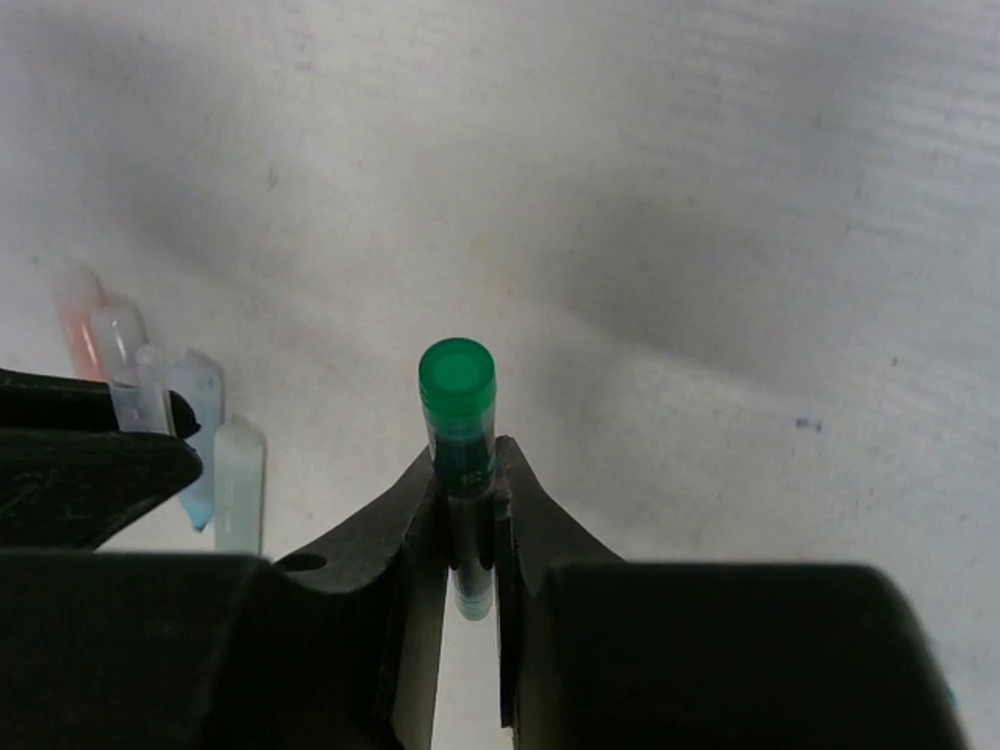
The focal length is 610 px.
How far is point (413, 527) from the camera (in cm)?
9.0
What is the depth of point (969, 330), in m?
0.147
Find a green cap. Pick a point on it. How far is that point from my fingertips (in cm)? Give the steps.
Where the fingertips would meet: pixel (474, 452), depth ~ 14.9 cm
Green cap: pixel (457, 366), depth ~ 8.4 cm
Forward = object depth - fingertip depth = 8.4 - 14.9 = -6.5 cm
Right of the fingertips ~ 0.0 cm
Down from the fingertips ~ -1.9 cm
Distance = sqrt(forward**2 + right**2 + down**2) = sqrt((-6.5)**2 + 0.0**2 + (-1.9)**2) = 6.8 cm
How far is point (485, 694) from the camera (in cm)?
28.6
